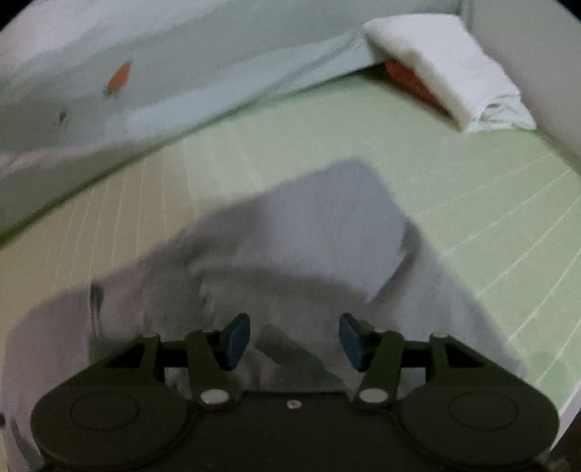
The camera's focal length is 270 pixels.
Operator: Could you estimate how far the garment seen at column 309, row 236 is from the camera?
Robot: 22.6 cm
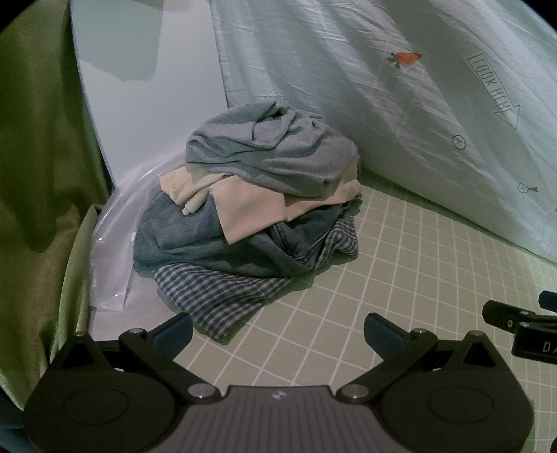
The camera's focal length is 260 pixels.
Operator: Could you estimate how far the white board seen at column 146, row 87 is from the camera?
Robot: 40.9 cm
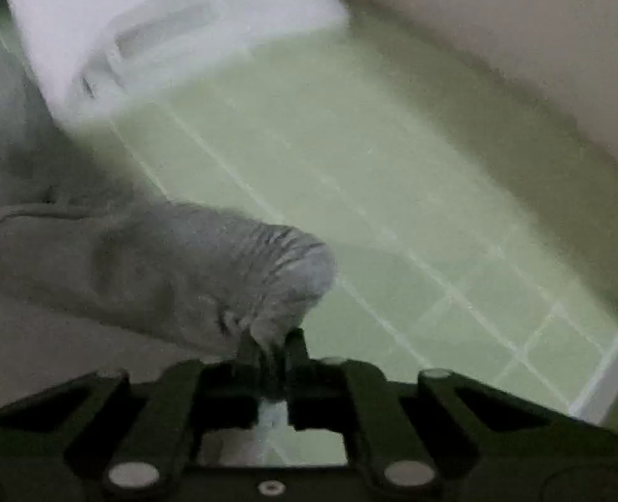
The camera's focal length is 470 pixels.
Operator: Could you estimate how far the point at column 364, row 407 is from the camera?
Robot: 7.7 cm
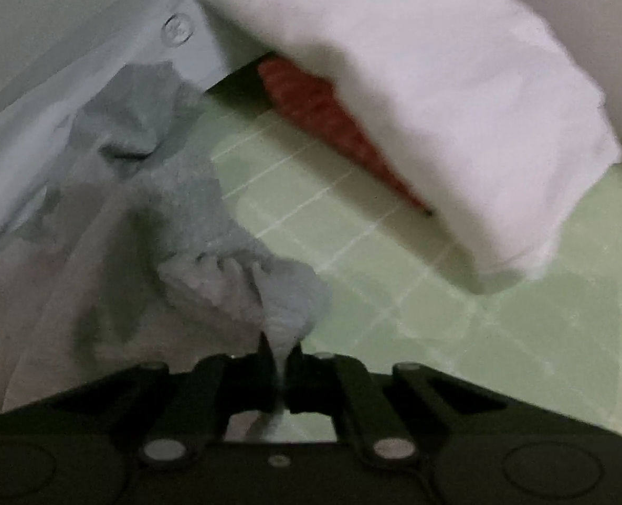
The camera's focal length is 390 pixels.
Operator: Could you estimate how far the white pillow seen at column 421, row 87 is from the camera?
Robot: 18.4 cm
